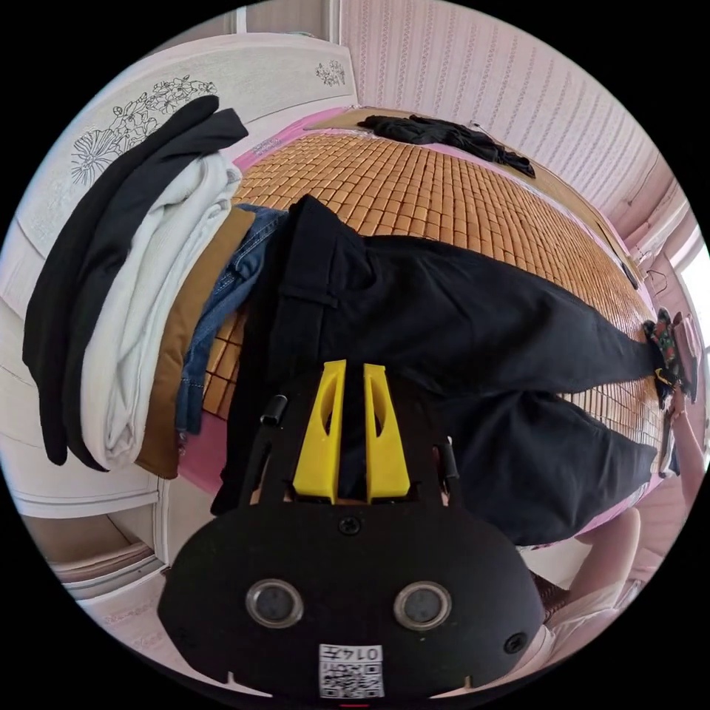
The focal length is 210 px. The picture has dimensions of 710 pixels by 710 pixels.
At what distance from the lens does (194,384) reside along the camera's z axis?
23.1 centimetres

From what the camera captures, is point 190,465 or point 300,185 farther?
point 300,185

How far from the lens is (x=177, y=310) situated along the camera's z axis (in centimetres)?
18.0

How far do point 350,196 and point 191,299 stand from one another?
406mm

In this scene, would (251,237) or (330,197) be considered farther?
(330,197)

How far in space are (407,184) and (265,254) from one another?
44.9cm

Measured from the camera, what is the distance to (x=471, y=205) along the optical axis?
415 mm

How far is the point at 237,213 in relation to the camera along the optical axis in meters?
0.204

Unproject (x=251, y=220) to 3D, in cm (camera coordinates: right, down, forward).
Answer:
(-14.8, -19.4, 22.6)

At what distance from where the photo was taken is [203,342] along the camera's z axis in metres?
0.239

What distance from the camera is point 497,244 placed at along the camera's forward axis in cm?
36.8

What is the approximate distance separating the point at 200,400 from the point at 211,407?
0.019 metres

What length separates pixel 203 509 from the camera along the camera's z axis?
233 millimetres

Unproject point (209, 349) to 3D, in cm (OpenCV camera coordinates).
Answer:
(-21.4, -1.7, 25.3)

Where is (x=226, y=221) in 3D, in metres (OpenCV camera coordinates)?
(-0.168, -0.177, 0.197)

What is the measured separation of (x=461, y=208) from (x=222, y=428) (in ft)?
2.208

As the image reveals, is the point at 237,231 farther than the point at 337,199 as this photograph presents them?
No

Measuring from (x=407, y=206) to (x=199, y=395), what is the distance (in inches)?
21.03

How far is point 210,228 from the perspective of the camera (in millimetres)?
176

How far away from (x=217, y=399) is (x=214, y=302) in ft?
0.440

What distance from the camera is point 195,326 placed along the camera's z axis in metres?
0.209
